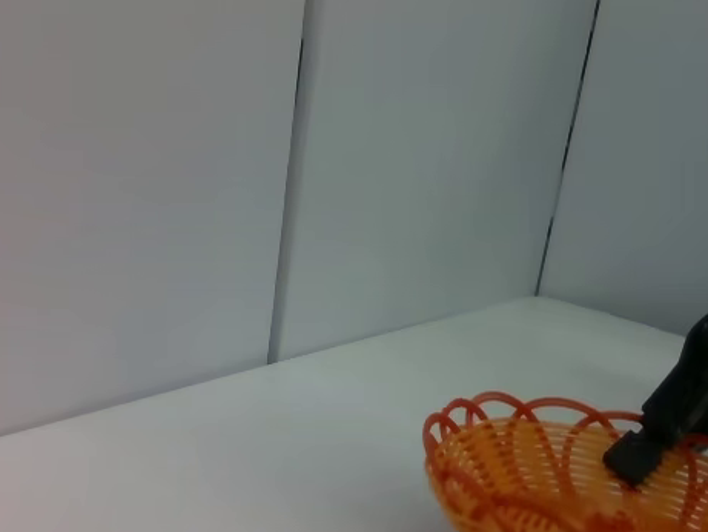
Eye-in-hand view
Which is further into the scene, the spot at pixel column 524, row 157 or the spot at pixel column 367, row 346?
spot at pixel column 524, row 157

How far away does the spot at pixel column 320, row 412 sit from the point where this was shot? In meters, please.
0.563

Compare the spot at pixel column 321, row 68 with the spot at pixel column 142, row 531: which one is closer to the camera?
spot at pixel column 142, row 531

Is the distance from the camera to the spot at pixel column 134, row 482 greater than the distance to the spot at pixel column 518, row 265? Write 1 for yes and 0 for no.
0

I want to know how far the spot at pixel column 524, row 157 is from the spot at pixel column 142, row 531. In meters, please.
0.539

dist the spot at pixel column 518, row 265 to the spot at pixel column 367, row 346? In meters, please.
0.248

